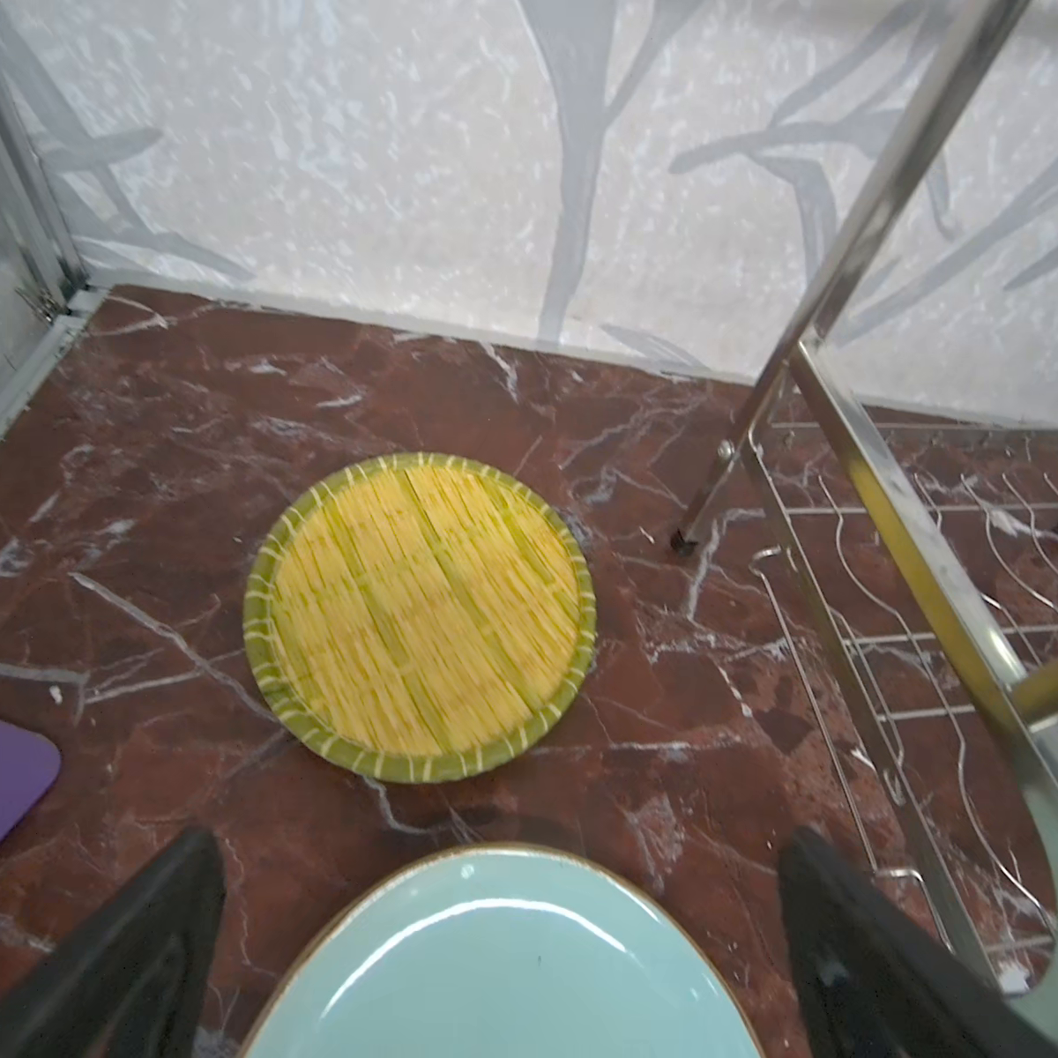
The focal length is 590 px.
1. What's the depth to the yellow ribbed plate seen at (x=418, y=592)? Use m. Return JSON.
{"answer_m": 0.325}
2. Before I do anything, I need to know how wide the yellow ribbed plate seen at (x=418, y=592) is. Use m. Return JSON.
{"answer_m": 0.175}
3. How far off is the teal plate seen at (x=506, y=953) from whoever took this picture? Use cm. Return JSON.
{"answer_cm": 23.5}
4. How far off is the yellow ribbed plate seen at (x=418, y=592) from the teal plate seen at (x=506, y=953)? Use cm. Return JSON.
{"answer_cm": 16.1}
